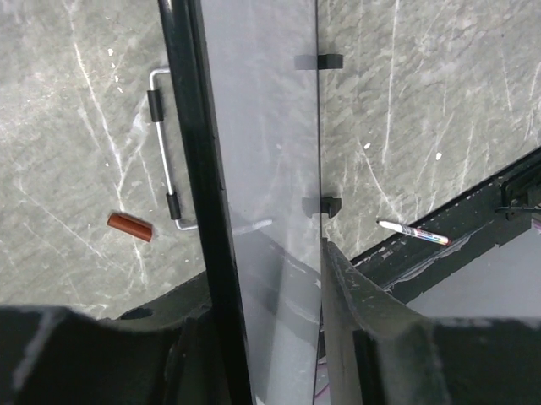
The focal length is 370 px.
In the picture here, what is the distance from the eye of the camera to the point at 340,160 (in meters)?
0.403

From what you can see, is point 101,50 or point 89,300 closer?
point 101,50

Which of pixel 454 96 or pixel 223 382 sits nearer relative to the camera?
pixel 223 382

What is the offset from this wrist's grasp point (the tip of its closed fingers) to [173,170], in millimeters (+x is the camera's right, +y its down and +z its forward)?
(-99, -49, 209)

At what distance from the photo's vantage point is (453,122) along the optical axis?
0.427 metres

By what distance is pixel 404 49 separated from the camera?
1.224ft

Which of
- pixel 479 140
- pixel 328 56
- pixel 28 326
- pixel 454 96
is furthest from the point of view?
pixel 479 140

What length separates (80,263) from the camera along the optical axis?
1.207ft

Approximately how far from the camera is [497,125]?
1.472 ft

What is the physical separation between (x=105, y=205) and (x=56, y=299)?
0.111 meters

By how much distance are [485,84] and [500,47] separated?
44mm

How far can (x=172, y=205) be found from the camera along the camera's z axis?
0.367 meters

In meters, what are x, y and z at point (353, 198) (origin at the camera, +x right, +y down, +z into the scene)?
(0.100, -0.005, 0.429)

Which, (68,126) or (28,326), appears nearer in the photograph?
(28,326)

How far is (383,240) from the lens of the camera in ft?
1.534

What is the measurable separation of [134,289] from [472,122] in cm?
44.0

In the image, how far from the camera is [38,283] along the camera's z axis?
36.4 cm

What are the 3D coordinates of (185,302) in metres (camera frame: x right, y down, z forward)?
(-0.019, 0.023, 0.084)

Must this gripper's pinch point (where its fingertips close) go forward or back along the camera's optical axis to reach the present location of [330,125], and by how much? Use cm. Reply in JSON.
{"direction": "forward", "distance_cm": 23.2}

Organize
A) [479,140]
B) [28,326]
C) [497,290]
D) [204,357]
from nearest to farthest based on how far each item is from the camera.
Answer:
[28,326] → [204,357] → [479,140] → [497,290]

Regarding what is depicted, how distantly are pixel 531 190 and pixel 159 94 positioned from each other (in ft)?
1.676

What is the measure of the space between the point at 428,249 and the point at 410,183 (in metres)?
0.114

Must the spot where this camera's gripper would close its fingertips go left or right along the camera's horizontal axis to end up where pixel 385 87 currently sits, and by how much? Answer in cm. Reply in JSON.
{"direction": "right", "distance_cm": 11.7}

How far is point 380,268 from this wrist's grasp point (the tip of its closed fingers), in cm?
37.2

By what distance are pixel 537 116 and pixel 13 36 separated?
1.900 ft

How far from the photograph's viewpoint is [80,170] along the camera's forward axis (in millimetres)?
335

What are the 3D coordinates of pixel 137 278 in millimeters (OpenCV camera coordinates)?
(-137, 78, 390)
